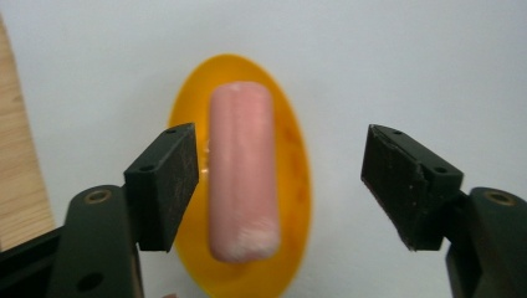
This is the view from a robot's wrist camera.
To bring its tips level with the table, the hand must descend 83 millimeters.
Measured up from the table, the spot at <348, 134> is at 0 millimeters.
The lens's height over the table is 184 millimeters.
